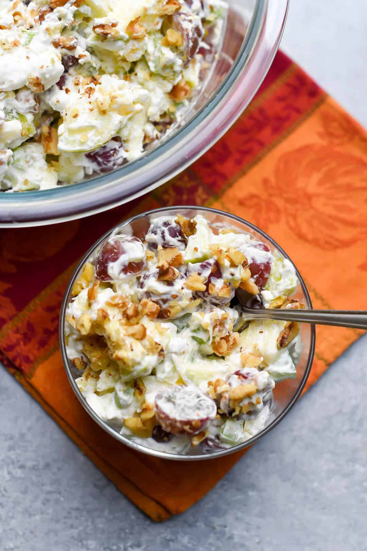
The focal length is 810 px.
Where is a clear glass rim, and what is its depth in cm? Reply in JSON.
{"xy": [125, 438], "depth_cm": 31.7}
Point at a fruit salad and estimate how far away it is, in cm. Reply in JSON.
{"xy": [182, 333], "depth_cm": 31.3}
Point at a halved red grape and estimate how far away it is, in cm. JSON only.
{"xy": [184, 410], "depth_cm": 29.8}
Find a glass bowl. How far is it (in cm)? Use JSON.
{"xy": [279, 391], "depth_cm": 33.8}
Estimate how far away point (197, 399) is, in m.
0.30
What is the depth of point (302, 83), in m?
0.38
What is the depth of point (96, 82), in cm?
32.1
